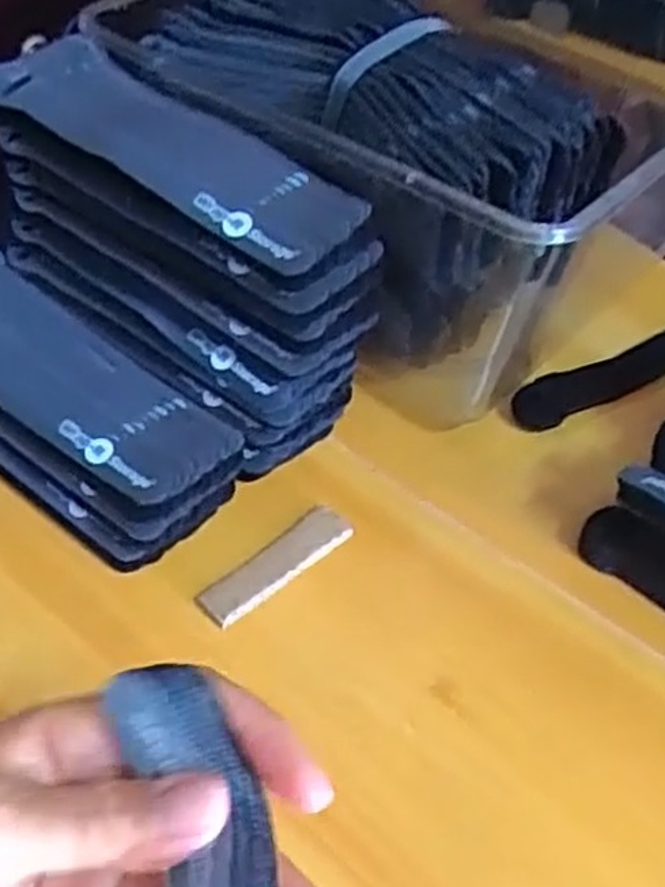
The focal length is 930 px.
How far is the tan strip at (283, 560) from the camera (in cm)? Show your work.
Opposite edges: (206, 617), (341, 515)
Actual size ≈ 8.0 cm
Apparent size = √((341 − 206)² + (617 − 515)²) = 169 px
Depth = focal length × actual size ÷ apparent size = 930 × 8.0 ÷ 169 = 44.0 cm
